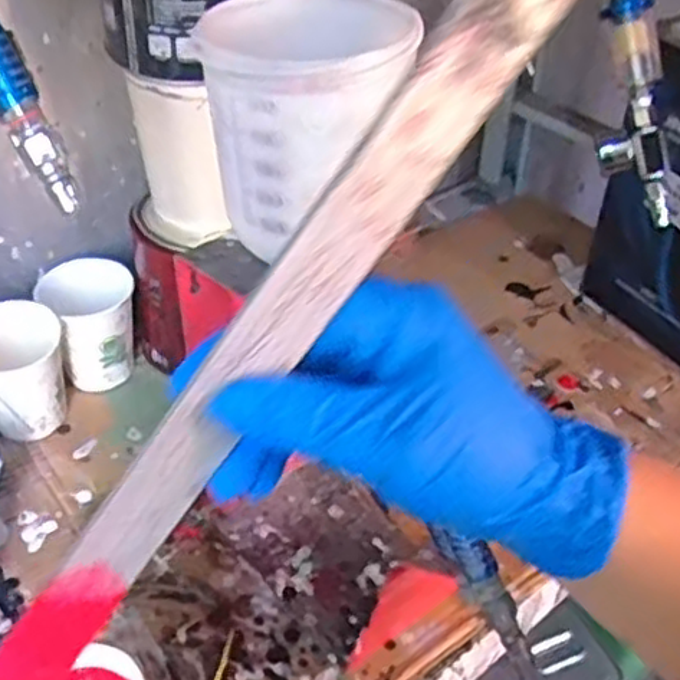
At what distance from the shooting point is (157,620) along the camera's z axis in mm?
546

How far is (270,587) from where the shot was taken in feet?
1.860

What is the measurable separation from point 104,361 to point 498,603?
36.4cm

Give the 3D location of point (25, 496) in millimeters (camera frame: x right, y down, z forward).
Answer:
(-222, 110, 613)

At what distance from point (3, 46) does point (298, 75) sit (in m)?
0.115

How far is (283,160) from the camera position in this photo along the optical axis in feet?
1.229

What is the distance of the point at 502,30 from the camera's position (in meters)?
0.239

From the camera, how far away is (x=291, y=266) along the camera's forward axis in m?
0.256

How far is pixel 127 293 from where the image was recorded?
2.137 ft

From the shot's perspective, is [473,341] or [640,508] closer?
[473,341]

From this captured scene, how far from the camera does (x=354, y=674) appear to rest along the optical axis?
0.524 metres

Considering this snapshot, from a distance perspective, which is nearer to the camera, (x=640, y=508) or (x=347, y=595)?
(x=640, y=508)

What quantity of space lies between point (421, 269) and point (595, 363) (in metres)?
0.193

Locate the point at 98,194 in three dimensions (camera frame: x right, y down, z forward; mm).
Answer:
(-190, -115, 681)

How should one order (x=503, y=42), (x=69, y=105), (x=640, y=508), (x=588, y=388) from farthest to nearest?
(x=588, y=388), (x=69, y=105), (x=640, y=508), (x=503, y=42)

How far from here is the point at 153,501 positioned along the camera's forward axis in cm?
28.8

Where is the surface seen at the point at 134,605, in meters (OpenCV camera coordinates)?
(-0.131, 0.169, 0.553)

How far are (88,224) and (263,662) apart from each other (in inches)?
14.30

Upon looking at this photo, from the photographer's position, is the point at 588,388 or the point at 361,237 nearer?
the point at 361,237

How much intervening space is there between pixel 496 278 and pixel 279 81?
1.722ft

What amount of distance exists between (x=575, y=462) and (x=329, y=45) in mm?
242

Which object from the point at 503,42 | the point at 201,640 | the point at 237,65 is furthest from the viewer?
the point at 201,640

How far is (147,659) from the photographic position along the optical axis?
20.78 inches
